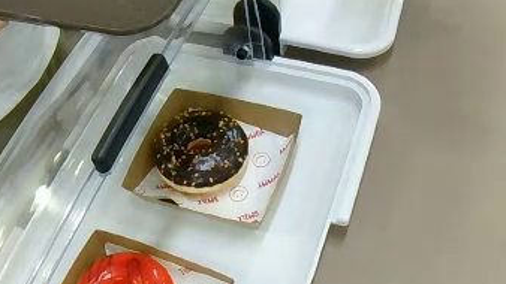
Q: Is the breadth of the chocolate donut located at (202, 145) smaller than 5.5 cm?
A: No
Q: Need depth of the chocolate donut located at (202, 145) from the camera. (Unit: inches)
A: 20.7
